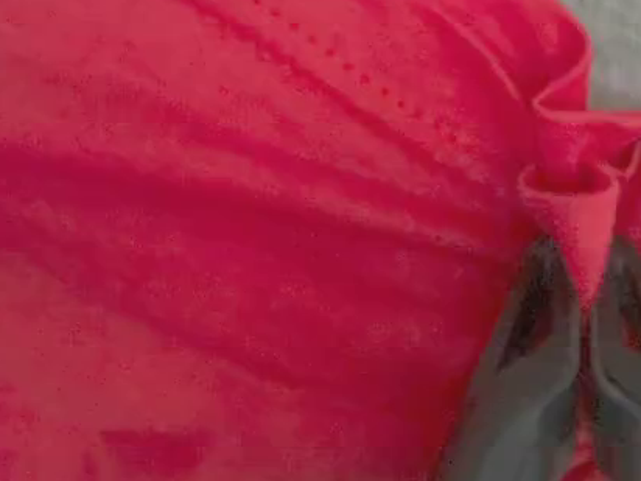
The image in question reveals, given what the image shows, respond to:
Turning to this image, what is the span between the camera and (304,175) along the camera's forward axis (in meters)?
0.096

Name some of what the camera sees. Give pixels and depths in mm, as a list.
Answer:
- garment [25,139]: 103 mm

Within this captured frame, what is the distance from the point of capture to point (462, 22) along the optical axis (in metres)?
0.091

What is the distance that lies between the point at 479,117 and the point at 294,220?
2.6 centimetres

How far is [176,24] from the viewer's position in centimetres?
9.8

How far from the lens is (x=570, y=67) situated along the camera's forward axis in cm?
8.8

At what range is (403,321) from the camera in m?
0.097

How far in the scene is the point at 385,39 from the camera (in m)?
0.092

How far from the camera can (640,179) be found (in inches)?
3.40

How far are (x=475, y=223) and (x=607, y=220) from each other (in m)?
0.016

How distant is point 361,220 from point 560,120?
0.027 m

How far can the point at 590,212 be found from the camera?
8.3 centimetres

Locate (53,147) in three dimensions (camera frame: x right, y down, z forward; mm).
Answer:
(-30, -11, 103)

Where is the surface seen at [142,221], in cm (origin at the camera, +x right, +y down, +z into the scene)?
(-2.0, -0.2, 10.3)
